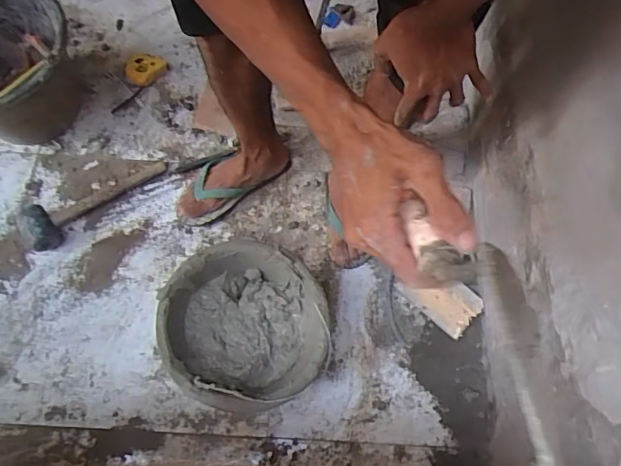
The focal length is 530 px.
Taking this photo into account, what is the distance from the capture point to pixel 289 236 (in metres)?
1.020

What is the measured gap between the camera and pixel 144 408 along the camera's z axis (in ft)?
2.948

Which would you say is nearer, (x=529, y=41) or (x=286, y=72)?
(x=286, y=72)

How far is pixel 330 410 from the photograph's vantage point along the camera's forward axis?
917 millimetres

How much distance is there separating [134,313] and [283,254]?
0.324 meters

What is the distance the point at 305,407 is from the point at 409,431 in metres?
0.183

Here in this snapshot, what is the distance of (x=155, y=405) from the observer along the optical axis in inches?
35.63

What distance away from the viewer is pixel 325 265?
1.007 metres

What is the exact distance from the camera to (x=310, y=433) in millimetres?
905

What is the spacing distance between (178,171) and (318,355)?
487 millimetres

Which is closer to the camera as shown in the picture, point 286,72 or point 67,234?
point 286,72

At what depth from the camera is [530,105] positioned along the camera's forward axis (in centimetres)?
77.2

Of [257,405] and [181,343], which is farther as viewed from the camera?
[181,343]

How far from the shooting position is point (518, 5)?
84.5 centimetres

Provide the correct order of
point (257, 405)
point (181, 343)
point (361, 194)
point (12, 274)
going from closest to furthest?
1. point (361, 194)
2. point (257, 405)
3. point (181, 343)
4. point (12, 274)

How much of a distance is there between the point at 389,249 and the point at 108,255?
29.55 inches

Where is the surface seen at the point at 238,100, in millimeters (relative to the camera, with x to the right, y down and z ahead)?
(-114, -209, 820)

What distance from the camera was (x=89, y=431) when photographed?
0.886 metres

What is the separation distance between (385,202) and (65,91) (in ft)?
2.933

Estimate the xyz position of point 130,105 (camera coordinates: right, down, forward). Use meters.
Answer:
(-0.376, -0.265, 1.090)

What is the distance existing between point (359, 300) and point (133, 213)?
46.3 cm

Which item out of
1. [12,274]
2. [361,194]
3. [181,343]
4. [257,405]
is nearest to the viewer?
[361,194]

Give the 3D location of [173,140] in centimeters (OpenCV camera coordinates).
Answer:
(-28.1, -19.0, 107.3)
